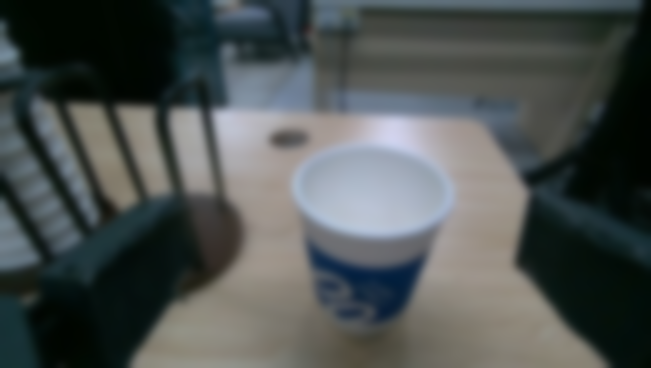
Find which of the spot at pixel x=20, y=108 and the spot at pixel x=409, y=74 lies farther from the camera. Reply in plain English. My answer is the spot at pixel x=409, y=74.
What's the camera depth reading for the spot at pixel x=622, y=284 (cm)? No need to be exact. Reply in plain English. I'd say 6cm.
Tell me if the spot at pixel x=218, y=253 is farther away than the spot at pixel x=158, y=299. Yes.
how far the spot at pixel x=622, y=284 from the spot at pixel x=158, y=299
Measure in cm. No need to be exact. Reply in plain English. Around 9cm, point to point.
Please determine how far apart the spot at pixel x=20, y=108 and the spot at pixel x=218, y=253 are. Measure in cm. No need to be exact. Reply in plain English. Approximately 14cm.
